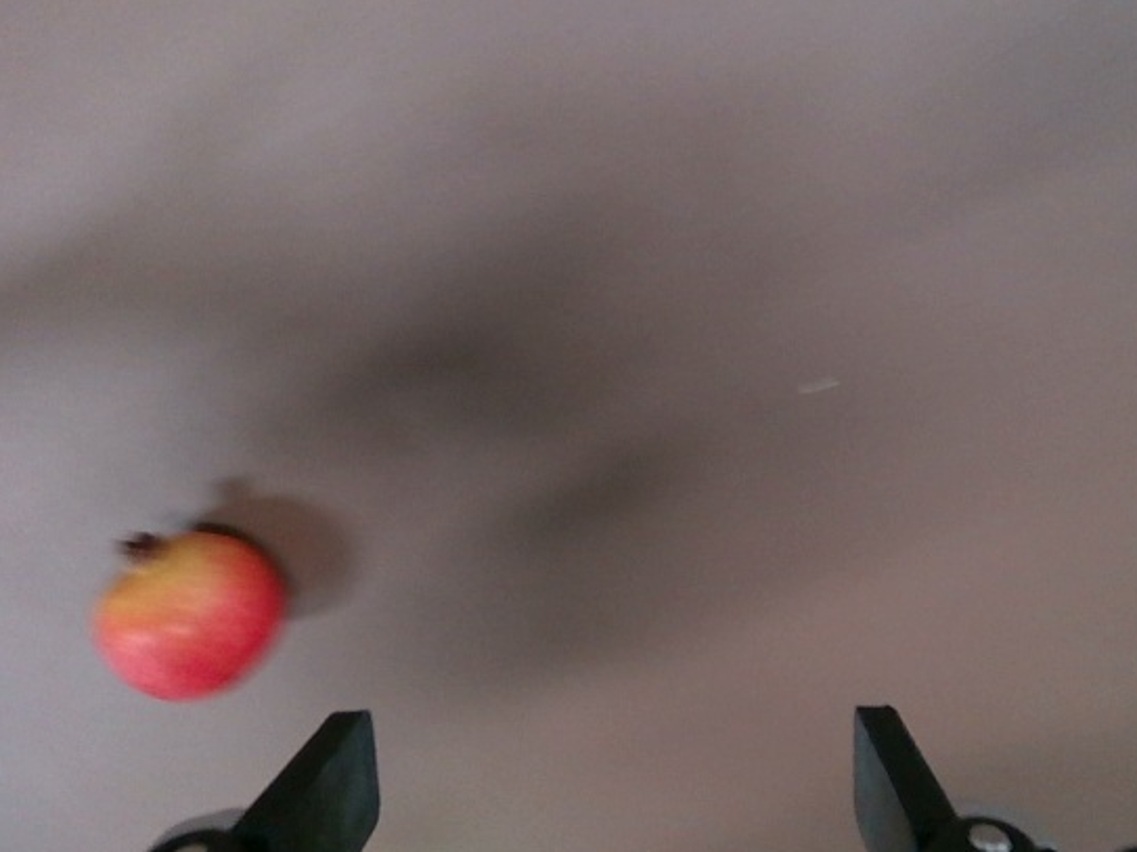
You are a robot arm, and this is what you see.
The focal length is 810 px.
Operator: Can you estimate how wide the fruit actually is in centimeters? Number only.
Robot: 7.2
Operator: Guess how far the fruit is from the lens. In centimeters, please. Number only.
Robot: 35.5
